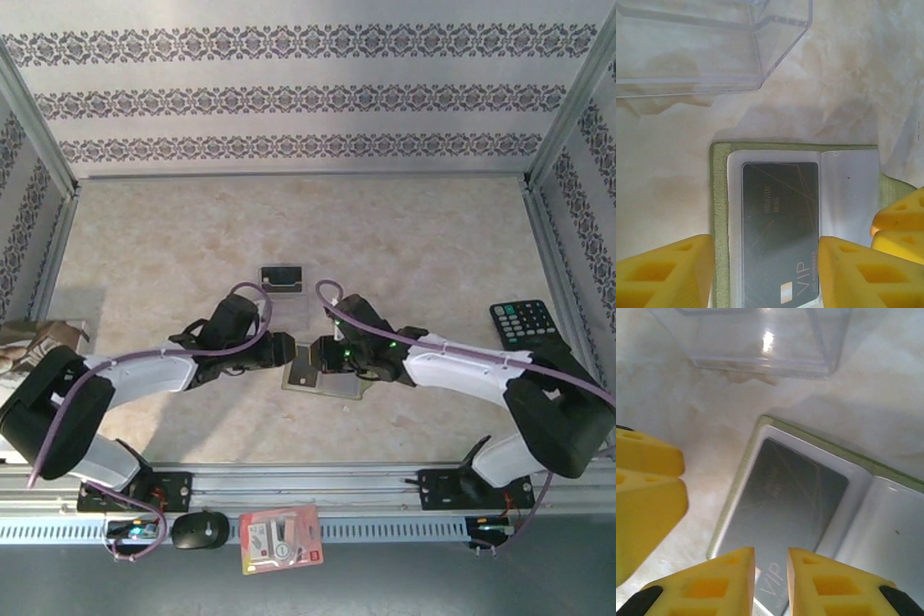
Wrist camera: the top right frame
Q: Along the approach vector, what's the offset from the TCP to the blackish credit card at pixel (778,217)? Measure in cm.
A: 4.5cm from the fingertips.
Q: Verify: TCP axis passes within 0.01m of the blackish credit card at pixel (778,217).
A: no
